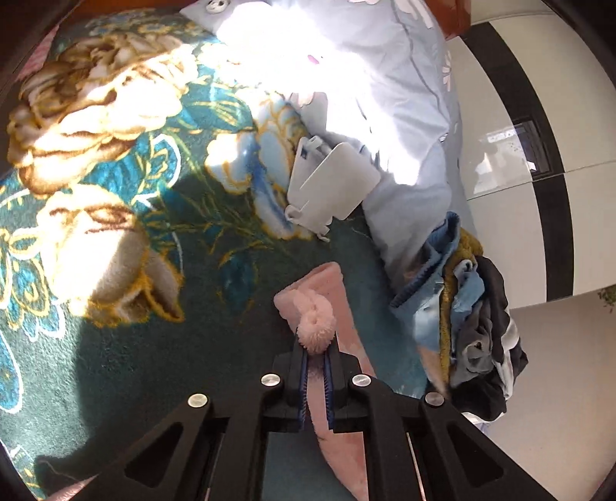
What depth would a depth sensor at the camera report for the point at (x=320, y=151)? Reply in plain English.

About 27.5 centimeters.

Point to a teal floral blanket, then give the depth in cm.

(x=115, y=215), 11.9 centimeters

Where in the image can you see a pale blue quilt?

(x=404, y=96)

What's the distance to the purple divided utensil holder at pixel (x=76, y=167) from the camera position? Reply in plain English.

I can't see the purple divided utensil holder here.

